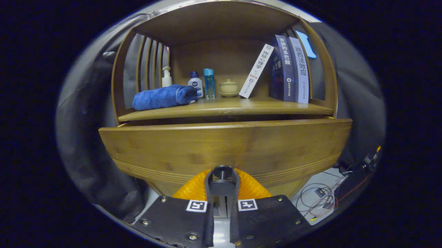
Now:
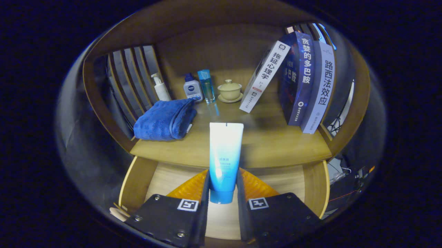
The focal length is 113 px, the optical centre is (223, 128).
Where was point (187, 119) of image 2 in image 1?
[191, 95]
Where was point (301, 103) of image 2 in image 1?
[289, 79]
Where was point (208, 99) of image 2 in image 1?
[209, 95]
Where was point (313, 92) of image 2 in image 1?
[294, 70]
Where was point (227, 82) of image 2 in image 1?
[227, 80]
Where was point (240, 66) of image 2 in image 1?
[237, 72]
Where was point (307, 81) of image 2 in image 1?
[288, 63]
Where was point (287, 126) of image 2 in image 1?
[283, 102]
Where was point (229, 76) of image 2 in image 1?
[227, 80]
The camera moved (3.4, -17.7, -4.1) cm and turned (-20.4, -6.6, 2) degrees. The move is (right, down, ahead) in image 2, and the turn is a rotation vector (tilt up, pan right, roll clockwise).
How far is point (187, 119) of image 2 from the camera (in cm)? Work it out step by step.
In image 1: (191, 95)
Lens distortion: too large to triangulate
Estimated depth ≈ 29.5 cm
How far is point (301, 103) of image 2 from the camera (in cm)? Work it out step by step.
In image 1: (289, 79)
Lens distortion: too large to triangulate
Estimated depth ≈ 19.8 cm
